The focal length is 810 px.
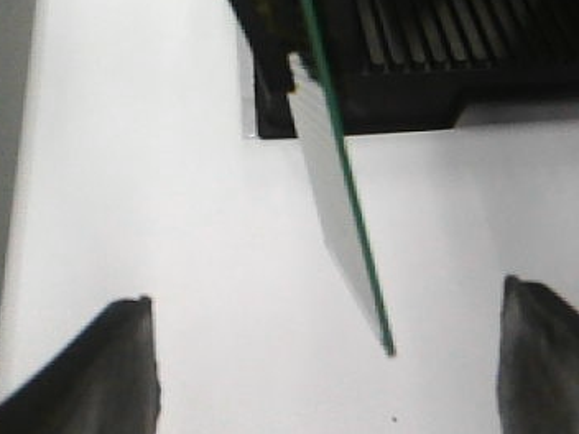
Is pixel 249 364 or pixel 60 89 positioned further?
pixel 60 89

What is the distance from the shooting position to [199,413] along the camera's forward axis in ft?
1.00

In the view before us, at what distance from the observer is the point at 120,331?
0.337 ft

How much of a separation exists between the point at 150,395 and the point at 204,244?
9.05 inches

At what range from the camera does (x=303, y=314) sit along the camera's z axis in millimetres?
326

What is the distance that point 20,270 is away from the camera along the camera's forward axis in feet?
1.09

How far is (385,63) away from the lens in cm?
35.4

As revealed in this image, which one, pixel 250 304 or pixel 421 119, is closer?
pixel 250 304

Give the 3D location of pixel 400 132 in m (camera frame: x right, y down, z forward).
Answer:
(0.052, -0.039, 0.375)

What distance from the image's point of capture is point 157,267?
13.20 inches

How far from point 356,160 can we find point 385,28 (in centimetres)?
6.2

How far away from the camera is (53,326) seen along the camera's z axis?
12.63 inches

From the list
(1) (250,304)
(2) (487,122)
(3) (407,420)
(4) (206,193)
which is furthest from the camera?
(2) (487,122)

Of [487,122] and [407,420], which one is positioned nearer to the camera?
[407,420]

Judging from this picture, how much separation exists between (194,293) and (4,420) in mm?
244

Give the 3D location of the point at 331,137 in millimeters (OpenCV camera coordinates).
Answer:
(7, -13, 136)

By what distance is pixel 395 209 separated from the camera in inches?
13.90

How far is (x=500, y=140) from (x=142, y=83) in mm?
173

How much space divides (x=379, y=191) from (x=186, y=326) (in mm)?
102

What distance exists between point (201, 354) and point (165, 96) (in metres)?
0.13

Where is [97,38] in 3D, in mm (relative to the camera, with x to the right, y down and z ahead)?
(-96, -90, 404)

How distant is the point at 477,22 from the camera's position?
1.218ft

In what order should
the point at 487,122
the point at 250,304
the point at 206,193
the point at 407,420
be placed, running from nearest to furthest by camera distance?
the point at 407,420
the point at 250,304
the point at 206,193
the point at 487,122
